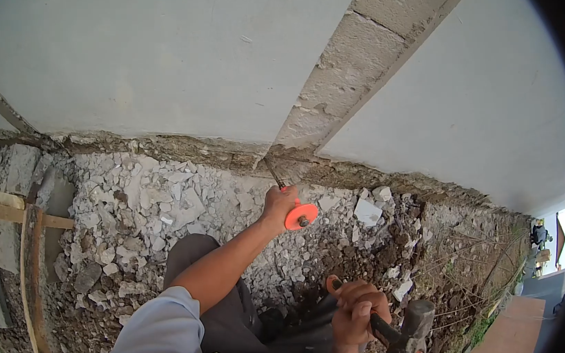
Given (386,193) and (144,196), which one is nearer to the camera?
(144,196)

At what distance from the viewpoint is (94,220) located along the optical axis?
439mm

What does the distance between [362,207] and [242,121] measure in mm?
569

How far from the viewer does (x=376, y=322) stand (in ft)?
0.668

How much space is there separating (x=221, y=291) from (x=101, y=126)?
1.512ft

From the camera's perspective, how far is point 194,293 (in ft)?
1.023

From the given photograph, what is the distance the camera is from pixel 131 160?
1.582ft

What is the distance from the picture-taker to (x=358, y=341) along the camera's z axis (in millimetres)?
212

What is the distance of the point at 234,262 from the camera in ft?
1.220

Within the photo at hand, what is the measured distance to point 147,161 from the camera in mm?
517

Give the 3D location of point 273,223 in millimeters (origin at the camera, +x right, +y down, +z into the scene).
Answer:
(-17, 95, 424)

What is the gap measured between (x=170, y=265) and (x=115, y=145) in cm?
36.0

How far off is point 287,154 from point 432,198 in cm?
77.4

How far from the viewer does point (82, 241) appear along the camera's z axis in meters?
0.408

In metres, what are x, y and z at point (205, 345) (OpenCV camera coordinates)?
(-0.135, 0.318, 0.285)

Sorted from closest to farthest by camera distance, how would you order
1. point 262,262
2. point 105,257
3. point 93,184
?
point 105,257
point 93,184
point 262,262

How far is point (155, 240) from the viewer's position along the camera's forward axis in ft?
1.591

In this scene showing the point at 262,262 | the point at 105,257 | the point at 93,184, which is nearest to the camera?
the point at 105,257

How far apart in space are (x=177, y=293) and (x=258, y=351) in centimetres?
22.7

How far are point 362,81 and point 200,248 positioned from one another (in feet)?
1.428

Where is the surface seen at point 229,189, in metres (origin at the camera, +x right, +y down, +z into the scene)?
(-0.167, 0.041, 0.656)

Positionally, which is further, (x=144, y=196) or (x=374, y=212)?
(x=374, y=212)

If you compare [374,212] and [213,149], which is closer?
[213,149]
